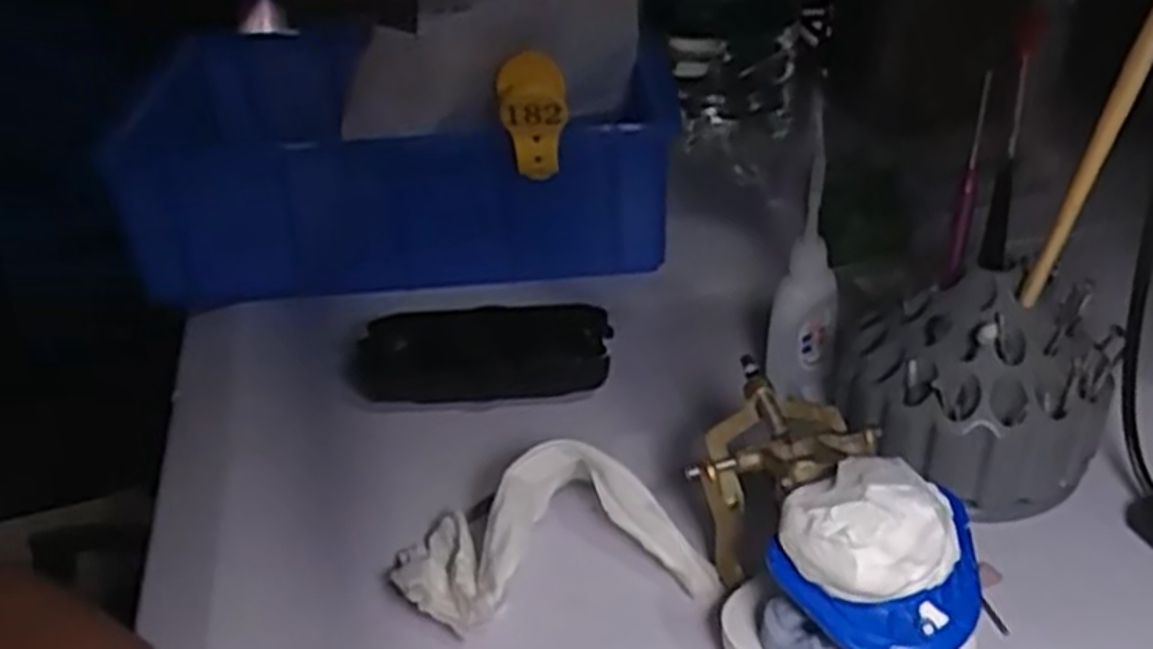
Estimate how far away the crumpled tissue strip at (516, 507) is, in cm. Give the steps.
Edges: (390, 582), (689, 540)
True size ≈ 11.0 cm
Size in the image = sqrt((689 - 390)^2 + (582 - 540)^2) = 302 px
Focal length ≈ 1030 px
Distance = focal length * true size / size in the image = 1030 * 11.0 / 302 = 37.5 cm
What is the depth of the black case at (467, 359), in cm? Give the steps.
Edges: (352, 364), (607, 348)
True size ≈ 12.1 cm
Size in the image = sqrt((607 - 352)^2 + (364 - 348)^2) = 256 px
Distance = focal length * true size / size in the image = 1030 * 12.1 / 256 = 48.7 cm
